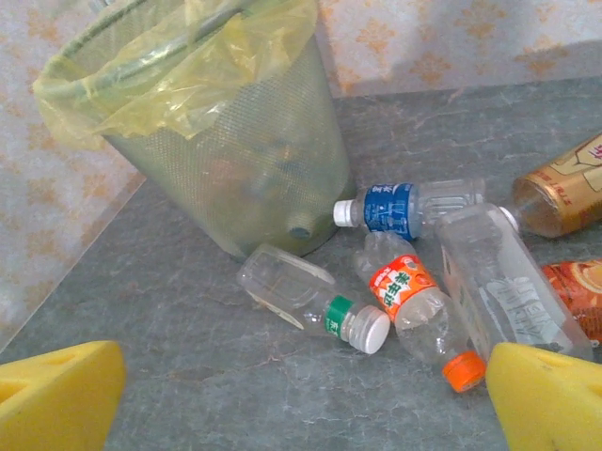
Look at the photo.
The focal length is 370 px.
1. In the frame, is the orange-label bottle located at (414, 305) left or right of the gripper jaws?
right
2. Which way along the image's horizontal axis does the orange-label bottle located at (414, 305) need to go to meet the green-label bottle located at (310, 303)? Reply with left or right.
left
